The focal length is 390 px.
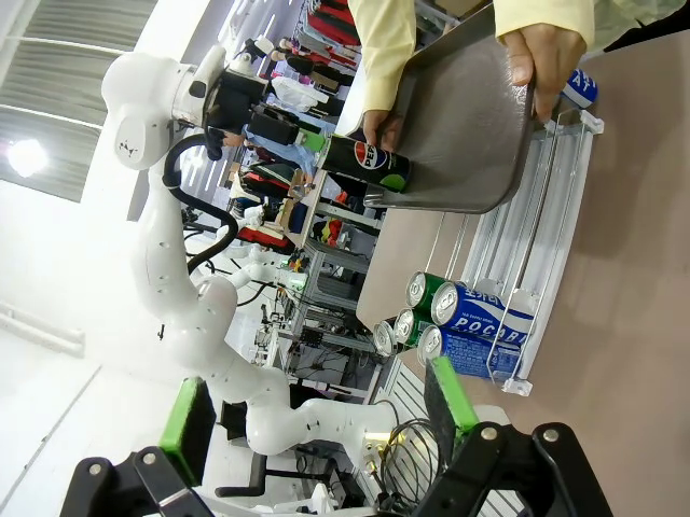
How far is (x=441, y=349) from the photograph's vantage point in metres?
0.519

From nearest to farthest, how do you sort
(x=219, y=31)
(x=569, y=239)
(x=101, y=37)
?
(x=569, y=239) → (x=101, y=37) → (x=219, y=31)

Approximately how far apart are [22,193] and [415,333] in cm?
484.6

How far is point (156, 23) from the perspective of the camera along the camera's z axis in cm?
352.6

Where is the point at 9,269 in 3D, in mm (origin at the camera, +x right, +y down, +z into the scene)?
(-3908, -4, 3499)

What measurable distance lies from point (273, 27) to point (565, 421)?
530.7 centimetres

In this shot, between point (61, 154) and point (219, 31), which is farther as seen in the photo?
point (219, 31)

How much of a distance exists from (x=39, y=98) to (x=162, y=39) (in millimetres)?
1669

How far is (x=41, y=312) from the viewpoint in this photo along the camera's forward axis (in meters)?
3.674

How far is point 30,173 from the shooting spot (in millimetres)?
3491

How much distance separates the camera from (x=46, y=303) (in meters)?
3.684

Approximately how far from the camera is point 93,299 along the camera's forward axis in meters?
3.828

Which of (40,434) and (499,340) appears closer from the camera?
(499,340)

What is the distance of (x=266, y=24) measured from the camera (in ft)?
14.311

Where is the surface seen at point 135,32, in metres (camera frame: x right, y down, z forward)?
(-2.329, -2.728, 3.508)

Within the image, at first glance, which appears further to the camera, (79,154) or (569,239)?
(79,154)

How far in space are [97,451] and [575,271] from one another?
3.603m

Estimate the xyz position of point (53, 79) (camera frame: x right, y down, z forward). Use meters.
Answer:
(-3.353, -2.252, 3.353)

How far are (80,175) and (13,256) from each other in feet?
4.312

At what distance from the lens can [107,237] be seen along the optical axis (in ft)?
12.448

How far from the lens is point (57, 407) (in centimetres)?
295.0

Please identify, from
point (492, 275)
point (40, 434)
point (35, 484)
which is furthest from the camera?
point (40, 434)

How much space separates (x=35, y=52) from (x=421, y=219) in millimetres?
5102
